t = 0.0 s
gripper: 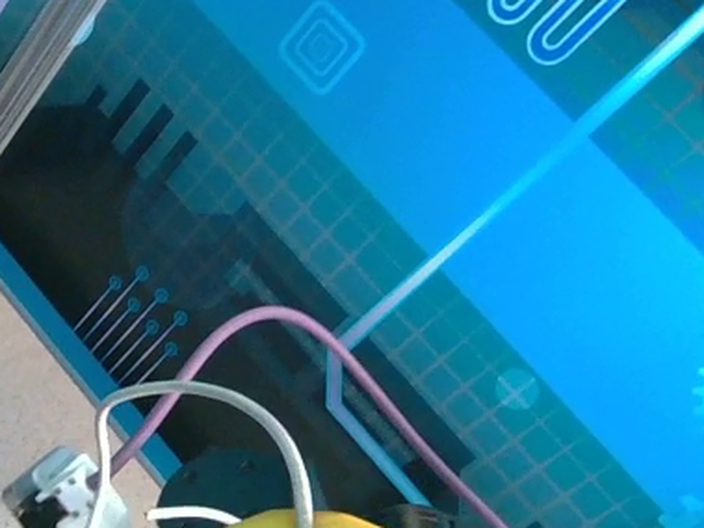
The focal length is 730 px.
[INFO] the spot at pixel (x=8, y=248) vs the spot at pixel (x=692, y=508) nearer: the spot at pixel (x=692, y=508)
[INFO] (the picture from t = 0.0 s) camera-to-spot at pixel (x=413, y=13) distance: 72 cm
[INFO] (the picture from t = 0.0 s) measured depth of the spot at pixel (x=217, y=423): 87 cm
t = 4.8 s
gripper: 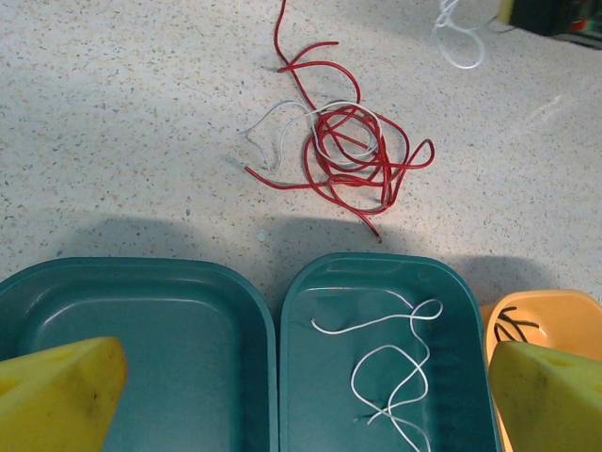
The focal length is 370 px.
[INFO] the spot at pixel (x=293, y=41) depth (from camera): 39 cm
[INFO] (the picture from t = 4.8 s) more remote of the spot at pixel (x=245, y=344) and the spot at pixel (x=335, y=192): the spot at pixel (x=335, y=192)
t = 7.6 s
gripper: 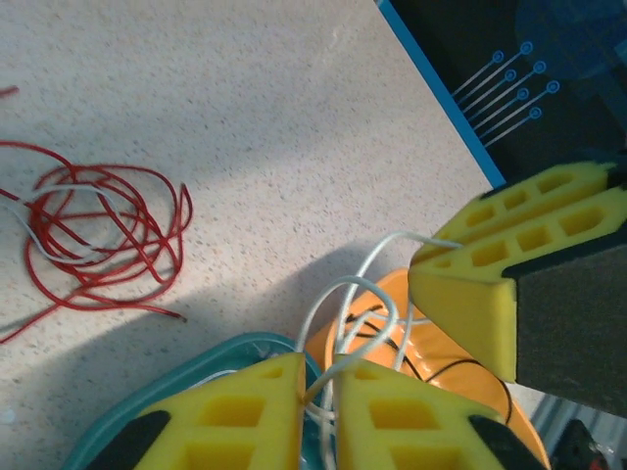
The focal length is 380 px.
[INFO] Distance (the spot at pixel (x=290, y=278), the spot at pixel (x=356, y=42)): 41 cm
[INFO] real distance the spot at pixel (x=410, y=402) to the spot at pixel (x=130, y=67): 40 cm
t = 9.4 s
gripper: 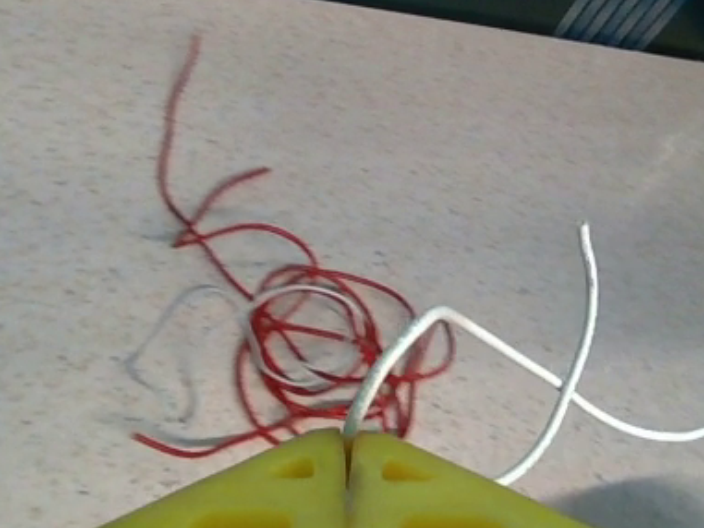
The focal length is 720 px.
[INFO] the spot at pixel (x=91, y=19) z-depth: 49 cm
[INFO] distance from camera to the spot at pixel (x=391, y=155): 53 cm
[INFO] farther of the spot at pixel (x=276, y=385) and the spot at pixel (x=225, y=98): the spot at pixel (x=225, y=98)
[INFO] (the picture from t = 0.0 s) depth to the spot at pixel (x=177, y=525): 30 cm
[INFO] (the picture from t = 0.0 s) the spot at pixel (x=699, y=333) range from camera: 69 cm
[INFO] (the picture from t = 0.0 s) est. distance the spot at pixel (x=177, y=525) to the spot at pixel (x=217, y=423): 58 cm
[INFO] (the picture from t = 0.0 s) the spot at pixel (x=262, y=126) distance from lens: 79 cm
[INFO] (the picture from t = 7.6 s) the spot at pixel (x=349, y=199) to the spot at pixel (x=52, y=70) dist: 31 cm
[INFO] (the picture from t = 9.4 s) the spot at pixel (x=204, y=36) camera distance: 53 cm
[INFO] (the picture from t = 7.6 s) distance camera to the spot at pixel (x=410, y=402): 7 cm
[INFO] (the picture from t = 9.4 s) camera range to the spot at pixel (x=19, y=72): 45 cm
